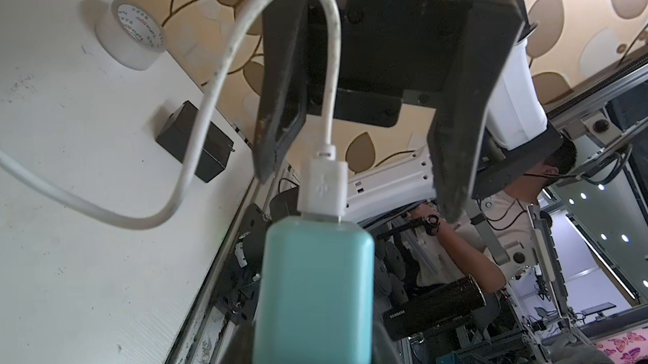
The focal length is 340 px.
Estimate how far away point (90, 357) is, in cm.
30.3
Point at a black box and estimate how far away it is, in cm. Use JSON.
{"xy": [173, 137], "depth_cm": 49.7}
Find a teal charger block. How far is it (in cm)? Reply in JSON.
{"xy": [312, 344], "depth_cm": 7.7}
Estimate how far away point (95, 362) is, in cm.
30.4
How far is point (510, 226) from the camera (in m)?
0.767
